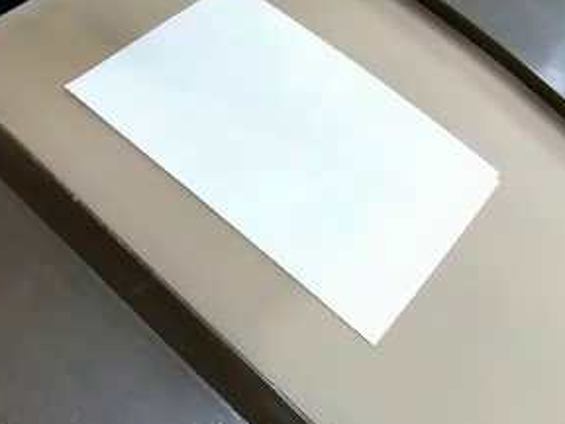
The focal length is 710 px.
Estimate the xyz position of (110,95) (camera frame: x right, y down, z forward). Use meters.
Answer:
(-0.130, -0.092, 0.533)

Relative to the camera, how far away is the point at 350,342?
473 mm

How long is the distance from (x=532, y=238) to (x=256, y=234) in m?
0.244

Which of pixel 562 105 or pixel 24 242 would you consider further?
pixel 562 105

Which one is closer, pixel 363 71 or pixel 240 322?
pixel 240 322

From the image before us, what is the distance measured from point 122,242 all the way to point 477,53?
43.6 cm

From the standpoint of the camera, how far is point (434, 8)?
70.2 centimetres

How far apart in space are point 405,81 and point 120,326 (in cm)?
35.3

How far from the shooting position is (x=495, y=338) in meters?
0.512

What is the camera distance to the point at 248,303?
46.7cm

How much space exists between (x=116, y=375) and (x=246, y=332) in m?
0.091

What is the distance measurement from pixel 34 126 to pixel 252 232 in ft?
0.585

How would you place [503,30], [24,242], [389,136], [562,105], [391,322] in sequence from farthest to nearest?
[503,30], [562,105], [389,136], [391,322], [24,242]

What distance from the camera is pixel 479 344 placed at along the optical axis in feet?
1.655

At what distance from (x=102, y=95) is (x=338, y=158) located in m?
0.190

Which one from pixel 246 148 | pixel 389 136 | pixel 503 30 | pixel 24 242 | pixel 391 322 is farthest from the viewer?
pixel 503 30

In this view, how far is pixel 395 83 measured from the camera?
63.1cm

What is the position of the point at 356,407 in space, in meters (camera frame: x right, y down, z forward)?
(0.050, 0.126, 0.449)

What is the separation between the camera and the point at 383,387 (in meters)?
0.462

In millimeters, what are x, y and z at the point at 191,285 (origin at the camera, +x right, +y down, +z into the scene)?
(-60, 48, 463)

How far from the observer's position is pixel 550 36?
29.44 inches

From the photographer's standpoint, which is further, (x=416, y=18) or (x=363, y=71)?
(x=416, y=18)

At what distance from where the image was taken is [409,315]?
0.499 meters
